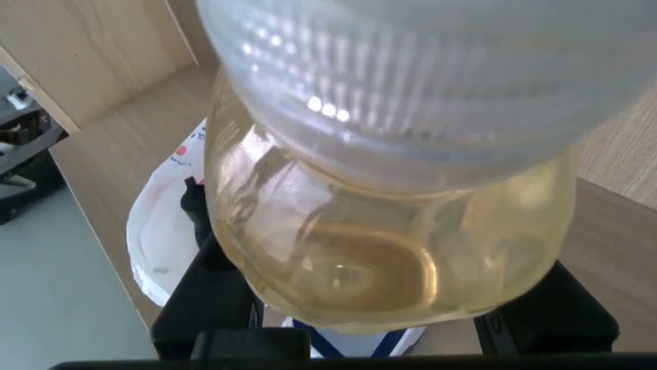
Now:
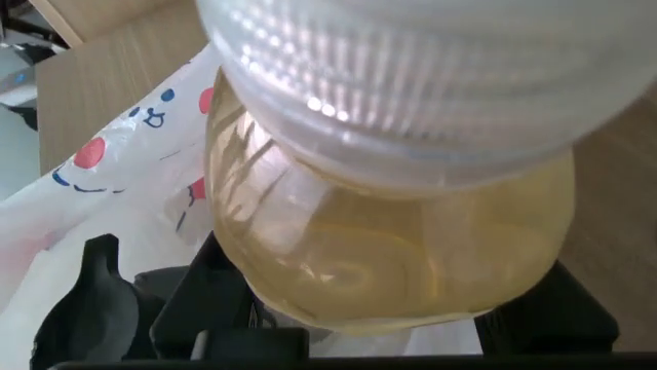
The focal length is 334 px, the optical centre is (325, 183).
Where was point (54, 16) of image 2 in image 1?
[60, 119]
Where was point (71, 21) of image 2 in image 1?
[71, 120]
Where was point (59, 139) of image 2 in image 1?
[84, 197]
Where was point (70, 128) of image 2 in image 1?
[90, 190]
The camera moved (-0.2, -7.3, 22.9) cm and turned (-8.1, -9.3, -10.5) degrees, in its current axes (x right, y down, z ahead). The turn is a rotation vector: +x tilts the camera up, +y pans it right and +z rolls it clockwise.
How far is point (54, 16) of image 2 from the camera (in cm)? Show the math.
Same point in image 1: (60, 119)
Lens distortion: small
Corrected for the turn = (60, 119) rotated by (8.1, 9.3, 10.5) degrees = (148, 37)
Parallax in x = 148 - 54 = 94 px
Pixels from centre = 148 - 325 = -177 px
Depth = (focal length * move right - pixels from centre * move ahead) / parallax = (334 * (-0.2) - (-177) * 22.9) / 94 = (-66.8 - (-4053.3)) / 94 = 3986.5 / 94 = 42.4 cm
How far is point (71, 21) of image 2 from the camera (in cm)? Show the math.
Same point in image 1: (71, 120)
Lens distortion: small
Corrected for the turn = (71, 120) rotated by (8.1, 9.3, 10.5) degrees = (157, 40)
Parallax in x = 157 - 71 = 86 px
Pixels from centre = 157 - 325 = -168 px
Depth = (focal length * move right - pixels from centre * move ahead) / parallax = (334 * (-0.2) - (-168) * 22.9) / 86 = (-66.8 - (-3847.2)) / 86 = 3780.4 / 86 = 44.0 cm
